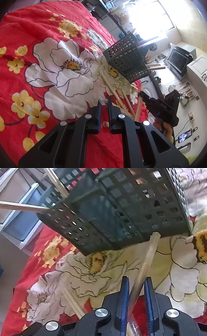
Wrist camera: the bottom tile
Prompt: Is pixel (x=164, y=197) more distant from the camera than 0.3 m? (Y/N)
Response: N.

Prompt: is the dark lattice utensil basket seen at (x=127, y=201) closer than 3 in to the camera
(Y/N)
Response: N.

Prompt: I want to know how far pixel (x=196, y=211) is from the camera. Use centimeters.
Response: Around 16.9 cm.

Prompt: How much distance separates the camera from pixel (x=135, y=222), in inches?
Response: Its depth is about 6.9 in.

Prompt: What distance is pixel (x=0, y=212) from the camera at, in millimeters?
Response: Estimated at 732 mm.

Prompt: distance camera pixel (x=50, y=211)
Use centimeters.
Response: It's roughly 19.7 cm from the lens.

